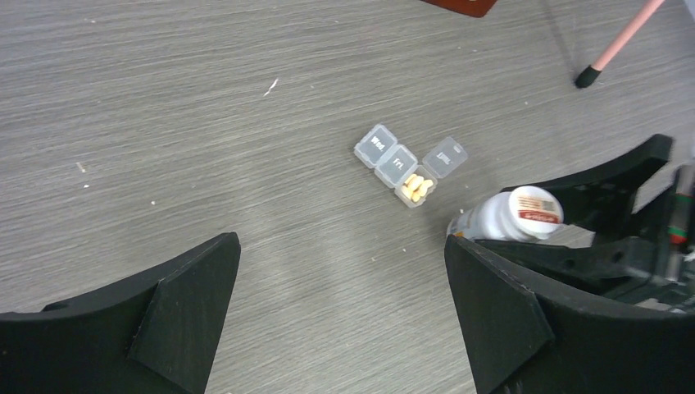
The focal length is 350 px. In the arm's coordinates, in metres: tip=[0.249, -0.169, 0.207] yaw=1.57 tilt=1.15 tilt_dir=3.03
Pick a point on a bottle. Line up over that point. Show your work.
Bottle: at (508, 215)
Where the gripper would land: (293, 269)
Gap right in the image ~ 0.140 m
Gap up in the image ~ 0.032 m
Image right, in the arm's axes = (cos(yaw), sin(yaw)) = (cos(1.57), sin(1.57)) = (0.001, 1.000)
Image up, in the arm's axes = (-sin(yaw), cos(yaw)) = (-1.000, 0.001)
Move = gap right * image right + gap up * image up = 0.140 * (0.001, 1.000) + 0.032 * (-1.000, 0.001) = (-0.032, 0.140) m
Target = tip + move = (0.249, -0.169) + (-0.032, 0.140) = (0.217, -0.029) m
Distance to move = sqrt((-0.032)**2 + 0.140**2) = 0.144 m
Lined up to begin with (within 0.02 m)? 0.144 >= 0.02, so no
